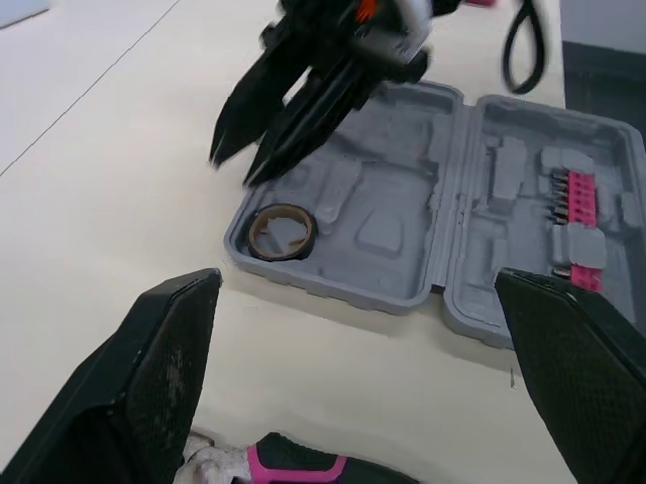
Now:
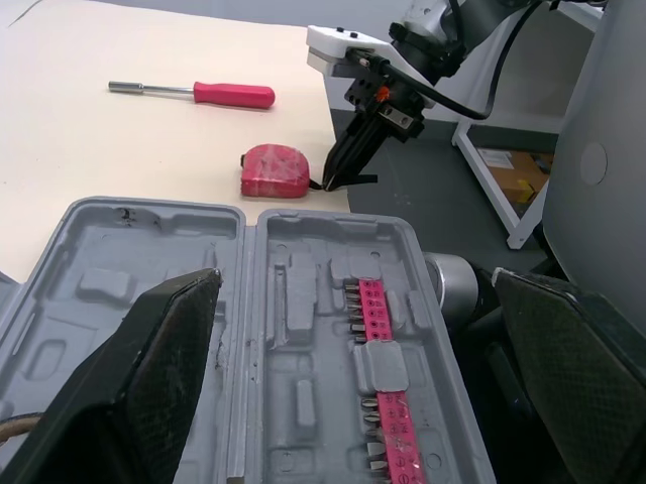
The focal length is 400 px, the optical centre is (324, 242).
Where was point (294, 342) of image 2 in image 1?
[494, 209]
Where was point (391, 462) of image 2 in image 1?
hidden
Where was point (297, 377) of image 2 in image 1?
[493, 237]
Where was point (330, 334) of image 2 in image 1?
[528, 214]
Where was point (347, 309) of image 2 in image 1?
[551, 194]
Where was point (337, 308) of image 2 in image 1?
[541, 192]
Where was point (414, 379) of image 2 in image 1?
[609, 269]
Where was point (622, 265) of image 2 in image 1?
out of view
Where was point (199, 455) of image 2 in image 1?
[406, 267]
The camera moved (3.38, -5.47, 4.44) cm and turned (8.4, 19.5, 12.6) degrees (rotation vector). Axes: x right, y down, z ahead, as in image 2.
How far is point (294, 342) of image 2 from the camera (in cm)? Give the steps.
In image 1: (494, 209)
Lens distortion: small
Corrected for the turn = (494, 209) rotated by (-8.4, -19.5, -12.6) degrees = (345, 249)
Parallax in y = 249 - 342 = -93 px
Pixels from centre = 249 - 242 = 7 px
Depth = (focal length × move down - pixels from centre × move ahead) / parallax = (400 × (-5.47) - 7 × 4.44) / (-93) = (-2188 - 31.08) / (-93) = -2219.08 / (-93) = 23.9 cm
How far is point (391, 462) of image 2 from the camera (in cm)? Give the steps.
In image 1: hidden, so can't triangulate
Depth by eye ≈ 19.1 cm
